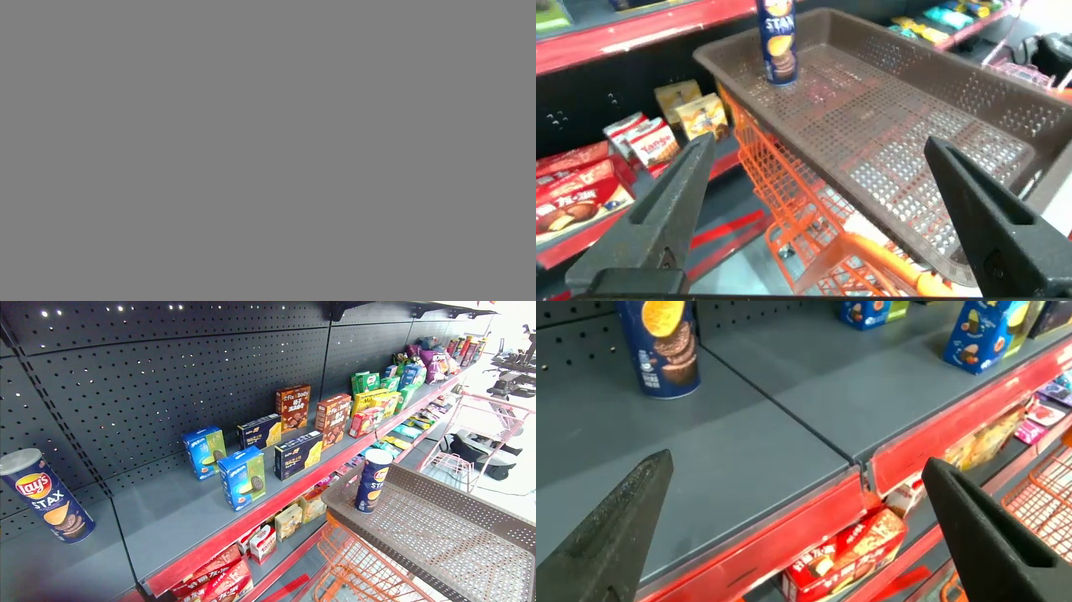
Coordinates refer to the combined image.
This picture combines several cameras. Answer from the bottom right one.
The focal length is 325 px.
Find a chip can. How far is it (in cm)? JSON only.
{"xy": [662, 345], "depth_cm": 27.9}
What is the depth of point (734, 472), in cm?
25.3
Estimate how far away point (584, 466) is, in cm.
25.8
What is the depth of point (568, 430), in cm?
28.6
